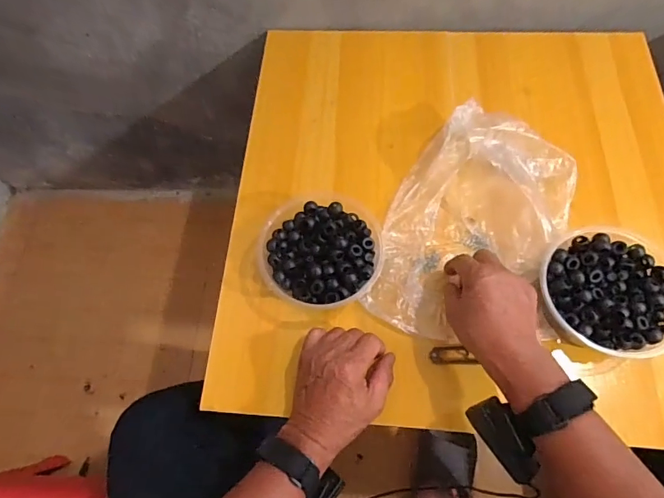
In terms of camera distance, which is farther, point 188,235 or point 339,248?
point 188,235

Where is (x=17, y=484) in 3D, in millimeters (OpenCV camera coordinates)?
(-520, 388, 691)

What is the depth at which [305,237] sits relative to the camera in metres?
0.520

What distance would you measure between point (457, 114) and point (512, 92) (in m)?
0.153

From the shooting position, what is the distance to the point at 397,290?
515 millimetres

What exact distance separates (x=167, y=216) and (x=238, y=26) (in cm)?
57.6

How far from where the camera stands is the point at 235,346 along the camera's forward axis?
1.643 feet

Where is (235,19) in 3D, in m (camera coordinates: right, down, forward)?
(-0.164, -0.389, 0.720)

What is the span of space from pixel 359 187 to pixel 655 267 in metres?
0.349

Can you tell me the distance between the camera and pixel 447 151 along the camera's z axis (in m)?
0.546

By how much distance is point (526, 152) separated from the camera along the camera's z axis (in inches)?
21.93

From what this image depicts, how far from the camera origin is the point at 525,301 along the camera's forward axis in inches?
16.86

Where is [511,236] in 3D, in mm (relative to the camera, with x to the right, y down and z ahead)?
(221, -15, 533)

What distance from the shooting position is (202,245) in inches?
44.85

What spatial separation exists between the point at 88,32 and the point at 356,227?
611 millimetres

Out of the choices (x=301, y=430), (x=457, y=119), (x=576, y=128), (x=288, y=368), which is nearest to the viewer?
(x=301, y=430)

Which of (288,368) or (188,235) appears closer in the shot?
(288,368)

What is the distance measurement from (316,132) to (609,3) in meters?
0.498

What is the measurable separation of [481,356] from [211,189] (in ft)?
3.032

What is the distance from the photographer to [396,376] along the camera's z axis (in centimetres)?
48.9

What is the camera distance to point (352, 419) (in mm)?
420

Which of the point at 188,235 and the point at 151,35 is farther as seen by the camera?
the point at 188,235

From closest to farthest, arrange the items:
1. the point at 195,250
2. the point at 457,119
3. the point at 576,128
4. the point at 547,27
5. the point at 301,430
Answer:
the point at 301,430 < the point at 457,119 < the point at 576,128 < the point at 547,27 < the point at 195,250
